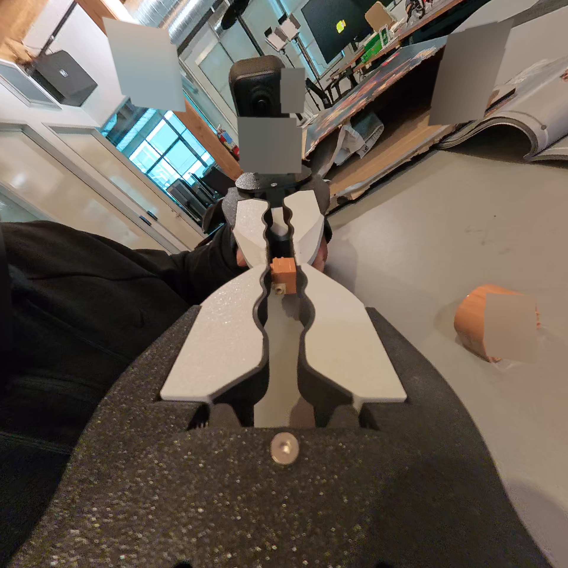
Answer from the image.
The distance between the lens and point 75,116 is 3108 millimeters.
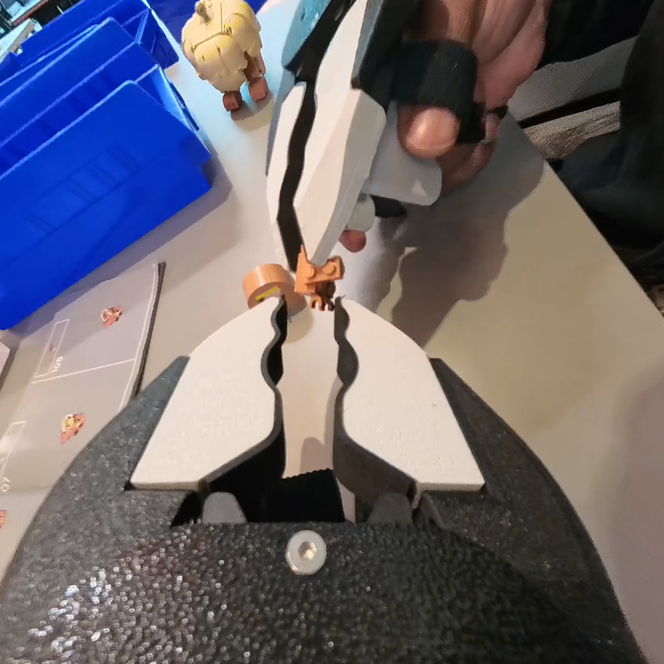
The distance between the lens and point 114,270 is 305 millimeters.
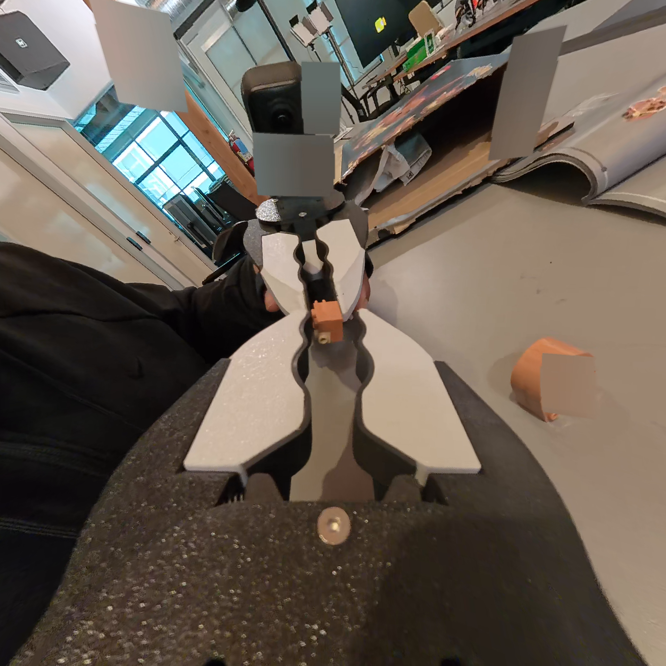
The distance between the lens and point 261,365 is 91 millimeters.
